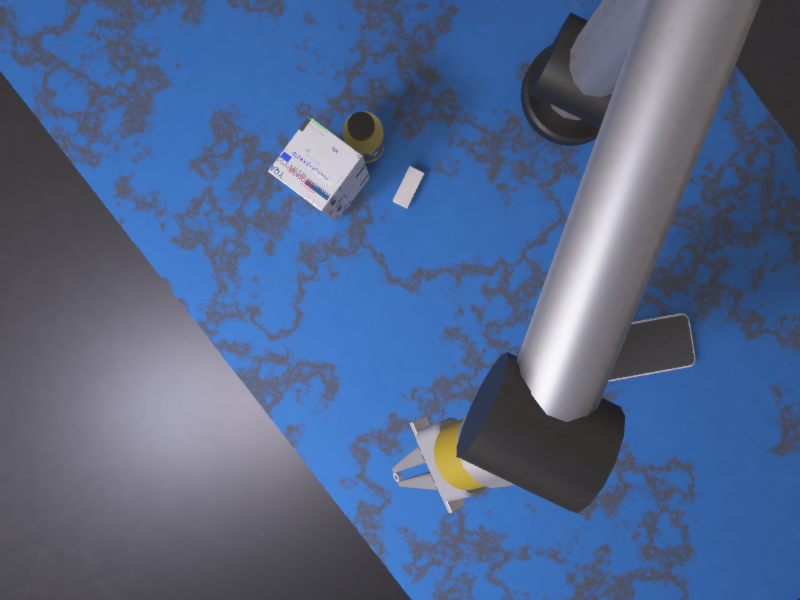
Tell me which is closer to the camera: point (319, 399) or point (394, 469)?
point (394, 469)

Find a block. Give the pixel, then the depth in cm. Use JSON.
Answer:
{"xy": [408, 187], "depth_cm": 95.5}

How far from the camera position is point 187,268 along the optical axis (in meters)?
0.97

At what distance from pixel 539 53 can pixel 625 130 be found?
0.43 meters

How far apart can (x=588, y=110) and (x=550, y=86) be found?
0.05 metres

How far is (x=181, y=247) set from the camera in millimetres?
972

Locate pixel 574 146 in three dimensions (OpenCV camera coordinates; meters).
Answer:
(0.219, -0.193, 0.967)

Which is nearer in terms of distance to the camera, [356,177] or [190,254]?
[356,177]

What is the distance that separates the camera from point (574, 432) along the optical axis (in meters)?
0.59

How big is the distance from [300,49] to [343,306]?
12.81 inches

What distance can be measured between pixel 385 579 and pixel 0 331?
102.5 cm

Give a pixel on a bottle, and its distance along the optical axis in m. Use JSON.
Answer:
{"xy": [364, 135], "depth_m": 0.839}

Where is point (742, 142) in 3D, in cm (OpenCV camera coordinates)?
(42.9, -19.8, 96.7)

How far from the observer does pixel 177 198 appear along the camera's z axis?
969 millimetres

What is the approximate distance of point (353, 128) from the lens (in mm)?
839

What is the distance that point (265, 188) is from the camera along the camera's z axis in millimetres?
969

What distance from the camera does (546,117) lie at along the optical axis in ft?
3.05

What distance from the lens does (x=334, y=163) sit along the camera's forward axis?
0.78m

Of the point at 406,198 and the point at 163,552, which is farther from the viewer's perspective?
the point at 163,552
